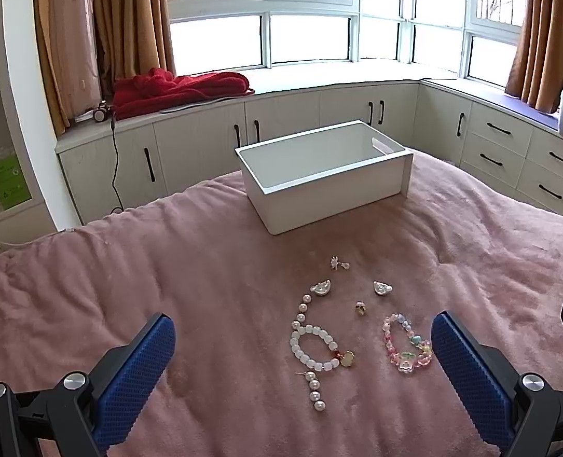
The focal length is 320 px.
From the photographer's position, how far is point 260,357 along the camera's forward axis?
1.193 ft

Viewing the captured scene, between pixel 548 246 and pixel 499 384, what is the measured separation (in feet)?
1.68

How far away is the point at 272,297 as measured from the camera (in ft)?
1.44

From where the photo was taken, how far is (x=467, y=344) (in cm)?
8.3

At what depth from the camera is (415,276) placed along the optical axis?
43.9cm

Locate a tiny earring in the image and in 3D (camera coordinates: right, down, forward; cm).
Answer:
[339, 264], at (8.8, 5.5, 47.7)

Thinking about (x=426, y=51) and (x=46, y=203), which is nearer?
(x=46, y=203)

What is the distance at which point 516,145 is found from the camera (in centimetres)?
115.9

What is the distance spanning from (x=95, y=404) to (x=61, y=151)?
1.09m

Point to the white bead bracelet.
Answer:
(316, 348)

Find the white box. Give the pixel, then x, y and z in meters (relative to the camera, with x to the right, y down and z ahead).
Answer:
(324, 175), at (0.068, -0.085, 0.502)

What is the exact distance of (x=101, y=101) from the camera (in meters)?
1.05

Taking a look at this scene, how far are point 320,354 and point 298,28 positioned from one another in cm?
194.0

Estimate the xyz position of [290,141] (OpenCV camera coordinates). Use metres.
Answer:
(0.018, -0.175, 0.630)

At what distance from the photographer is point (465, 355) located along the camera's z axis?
81 mm

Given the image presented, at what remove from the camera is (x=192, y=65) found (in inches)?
60.78

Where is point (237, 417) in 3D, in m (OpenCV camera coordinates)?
(-0.051, 0.205, 0.301)

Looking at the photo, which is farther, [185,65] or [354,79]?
[185,65]

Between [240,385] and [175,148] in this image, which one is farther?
[175,148]

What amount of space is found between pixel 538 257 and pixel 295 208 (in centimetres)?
42.2
